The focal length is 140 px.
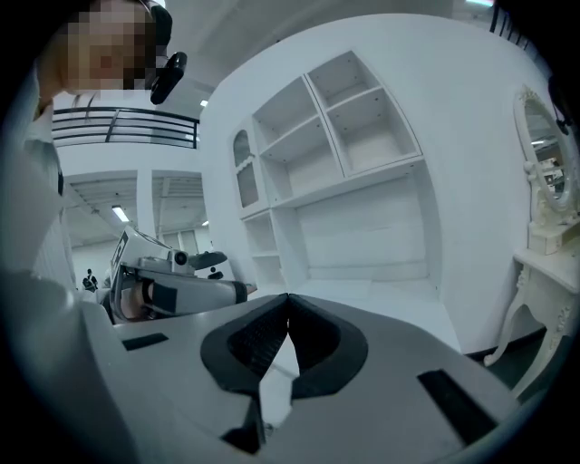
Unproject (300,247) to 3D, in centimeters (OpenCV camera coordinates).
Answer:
(7.4, 12.9, 86.9)

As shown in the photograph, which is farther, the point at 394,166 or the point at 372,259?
the point at 372,259

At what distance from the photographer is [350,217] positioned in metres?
0.715

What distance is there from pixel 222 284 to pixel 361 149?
823 mm

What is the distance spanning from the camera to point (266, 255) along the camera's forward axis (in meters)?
0.787

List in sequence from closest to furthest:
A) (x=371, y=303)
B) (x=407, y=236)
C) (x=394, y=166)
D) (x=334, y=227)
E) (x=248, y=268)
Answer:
1. (x=394, y=166)
2. (x=371, y=303)
3. (x=407, y=236)
4. (x=334, y=227)
5. (x=248, y=268)

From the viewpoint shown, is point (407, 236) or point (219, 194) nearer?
point (407, 236)

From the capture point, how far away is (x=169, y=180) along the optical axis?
199.2cm

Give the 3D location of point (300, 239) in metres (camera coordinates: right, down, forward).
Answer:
(0.075, 0.077, 0.884)

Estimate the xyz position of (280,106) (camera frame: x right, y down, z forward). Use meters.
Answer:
(-0.054, -0.774, 0.699)

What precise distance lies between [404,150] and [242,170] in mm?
897

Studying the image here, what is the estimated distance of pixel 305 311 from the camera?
0.272 feet

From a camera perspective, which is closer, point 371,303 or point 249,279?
point 371,303

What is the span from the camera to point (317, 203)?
82.3 centimetres

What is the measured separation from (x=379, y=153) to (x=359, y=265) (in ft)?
1.993

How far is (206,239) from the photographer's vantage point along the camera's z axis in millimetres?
4274

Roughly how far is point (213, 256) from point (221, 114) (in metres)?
1.850

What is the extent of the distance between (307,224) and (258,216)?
316 mm

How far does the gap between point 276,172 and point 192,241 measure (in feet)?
15.323

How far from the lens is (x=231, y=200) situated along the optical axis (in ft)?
4.629

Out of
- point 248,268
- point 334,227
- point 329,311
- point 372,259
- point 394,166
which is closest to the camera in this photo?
point 329,311

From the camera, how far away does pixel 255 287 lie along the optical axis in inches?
46.42

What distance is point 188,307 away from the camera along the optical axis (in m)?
0.077
